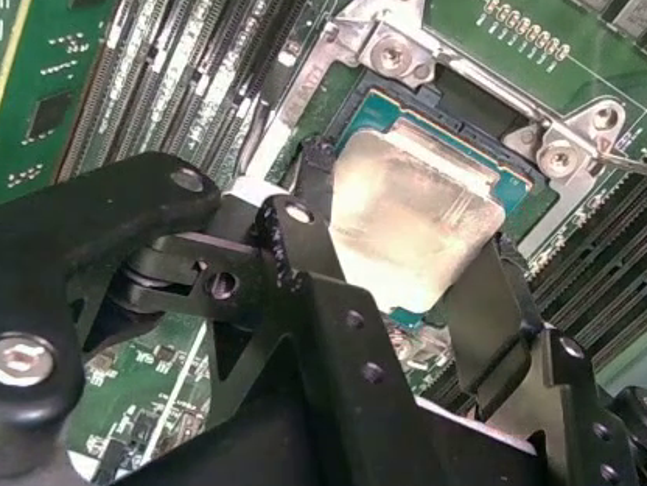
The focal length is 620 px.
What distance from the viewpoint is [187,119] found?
146 mm

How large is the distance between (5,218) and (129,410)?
14.4 centimetres

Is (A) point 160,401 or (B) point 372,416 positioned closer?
(B) point 372,416

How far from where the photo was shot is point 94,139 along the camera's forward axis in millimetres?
150

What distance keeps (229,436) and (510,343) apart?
0.07 m

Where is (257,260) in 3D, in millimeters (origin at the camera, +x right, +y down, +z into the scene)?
(-11, 3, 105)

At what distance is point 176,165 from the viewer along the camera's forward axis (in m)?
0.11

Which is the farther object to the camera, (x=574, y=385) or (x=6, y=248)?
(x=574, y=385)

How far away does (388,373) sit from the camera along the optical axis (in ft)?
0.26

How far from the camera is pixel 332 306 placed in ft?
0.29

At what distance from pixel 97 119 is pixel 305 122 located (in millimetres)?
48

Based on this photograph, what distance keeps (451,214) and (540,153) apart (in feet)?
0.08

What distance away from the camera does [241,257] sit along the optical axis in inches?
4.08

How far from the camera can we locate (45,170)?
0.15 m

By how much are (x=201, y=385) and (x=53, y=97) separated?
0.342 ft

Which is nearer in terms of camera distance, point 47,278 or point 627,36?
point 47,278

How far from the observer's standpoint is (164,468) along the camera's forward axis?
0.207ft

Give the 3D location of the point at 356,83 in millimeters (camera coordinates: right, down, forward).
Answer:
(8, -36, 139)

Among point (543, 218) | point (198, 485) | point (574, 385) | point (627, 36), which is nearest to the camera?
point (198, 485)

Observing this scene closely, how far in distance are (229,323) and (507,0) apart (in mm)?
87

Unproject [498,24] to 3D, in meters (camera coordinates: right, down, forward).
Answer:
(0.037, -0.047, 0.131)

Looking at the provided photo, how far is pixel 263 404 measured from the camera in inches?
3.00

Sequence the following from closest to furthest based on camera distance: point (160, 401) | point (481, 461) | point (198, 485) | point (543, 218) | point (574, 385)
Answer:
point (198, 485) < point (481, 461) < point (574, 385) < point (543, 218) < point (160, 401)
